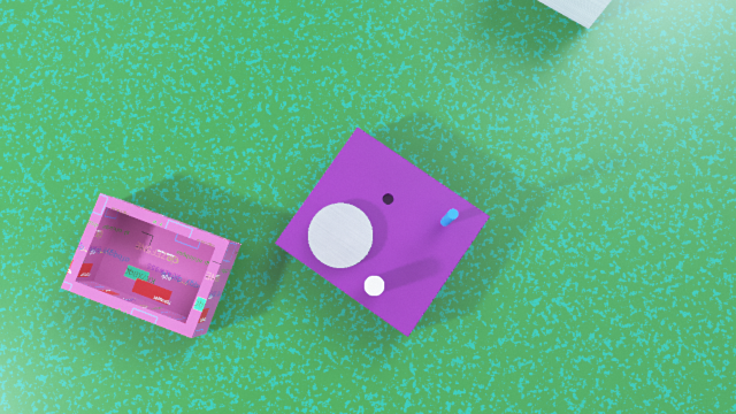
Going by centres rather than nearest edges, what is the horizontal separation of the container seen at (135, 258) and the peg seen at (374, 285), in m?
0.144
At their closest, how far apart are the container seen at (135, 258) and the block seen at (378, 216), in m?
0.028
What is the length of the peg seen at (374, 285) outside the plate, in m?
0.023
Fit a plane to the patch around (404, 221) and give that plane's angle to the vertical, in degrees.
90
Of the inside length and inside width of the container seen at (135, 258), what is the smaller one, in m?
0.050
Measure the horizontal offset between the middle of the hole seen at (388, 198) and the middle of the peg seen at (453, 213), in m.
0.038
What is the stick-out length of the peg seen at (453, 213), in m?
0.047
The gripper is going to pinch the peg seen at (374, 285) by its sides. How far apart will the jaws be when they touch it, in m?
0.012
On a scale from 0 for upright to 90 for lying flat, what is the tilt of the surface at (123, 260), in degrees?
90
